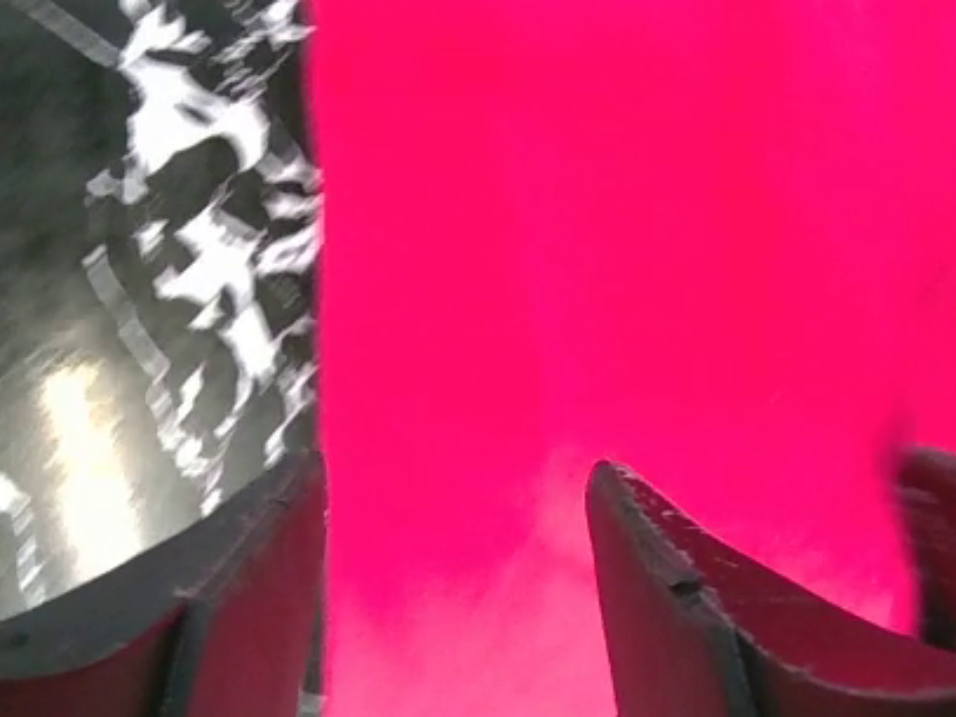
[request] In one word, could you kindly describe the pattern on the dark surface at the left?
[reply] Marbled
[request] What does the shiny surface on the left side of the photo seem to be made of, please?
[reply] It seems to be made of polished stone, or a material made to look like it.
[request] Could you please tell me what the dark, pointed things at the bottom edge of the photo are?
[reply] The gripper's fingers
[request] Depth of the point at pixel (654, 170) from the viewer? (Unit: mm) Answer in a sentence.
[reply] That's 198 mm.
[request] To center the gripper on the point at pixel (654, 170), go left or right? Tell me briefly.
[reply] Right, no doubt.
